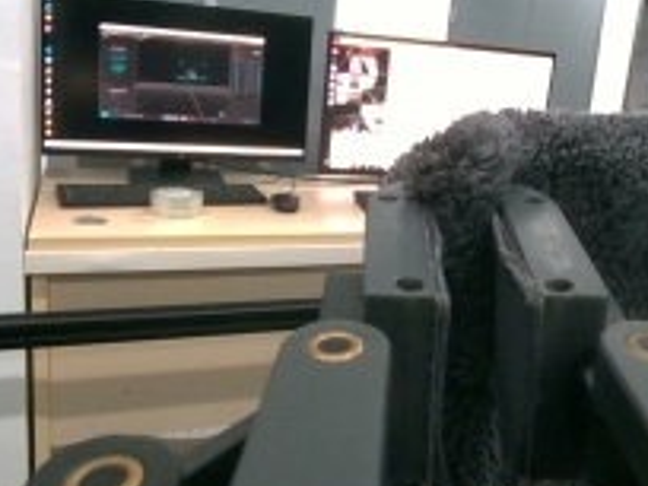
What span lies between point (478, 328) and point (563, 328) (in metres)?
0.024

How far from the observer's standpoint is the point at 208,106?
65.07 inches

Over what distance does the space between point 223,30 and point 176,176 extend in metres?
0.373

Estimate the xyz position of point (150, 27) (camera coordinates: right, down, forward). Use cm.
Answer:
(-38.8, -48.9, 156.8)

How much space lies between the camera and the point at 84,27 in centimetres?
153.0

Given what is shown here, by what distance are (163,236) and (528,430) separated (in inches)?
50.04

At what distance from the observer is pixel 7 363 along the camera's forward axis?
1.264 metres

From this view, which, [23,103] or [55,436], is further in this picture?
[55,436]

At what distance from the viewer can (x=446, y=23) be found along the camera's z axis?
434.8cm

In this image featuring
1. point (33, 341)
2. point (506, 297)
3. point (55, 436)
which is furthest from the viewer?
point (55, 436)

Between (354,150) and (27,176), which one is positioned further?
(354,150)

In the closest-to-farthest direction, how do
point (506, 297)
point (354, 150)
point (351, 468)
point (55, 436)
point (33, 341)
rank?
point (351, 468)
point (506, 297)
point (33, 341)
point (55, 436)
point (354, 150)

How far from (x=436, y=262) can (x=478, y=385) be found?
0.021 meters

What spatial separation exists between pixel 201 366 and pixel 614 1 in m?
4.679

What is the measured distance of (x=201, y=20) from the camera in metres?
1.594

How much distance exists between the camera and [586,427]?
7.6cm

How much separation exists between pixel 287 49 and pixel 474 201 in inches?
64.72

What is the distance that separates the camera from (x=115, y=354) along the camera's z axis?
1361mm

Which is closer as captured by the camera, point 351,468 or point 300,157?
point 351,468

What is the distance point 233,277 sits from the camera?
4.377 feet

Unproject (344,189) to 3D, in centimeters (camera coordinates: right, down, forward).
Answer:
(5.6, -13.9, 175.7)

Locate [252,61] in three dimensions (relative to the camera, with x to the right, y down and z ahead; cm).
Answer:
(-16.8, -43.6, 165.4)

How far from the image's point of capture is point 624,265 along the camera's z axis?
123mm
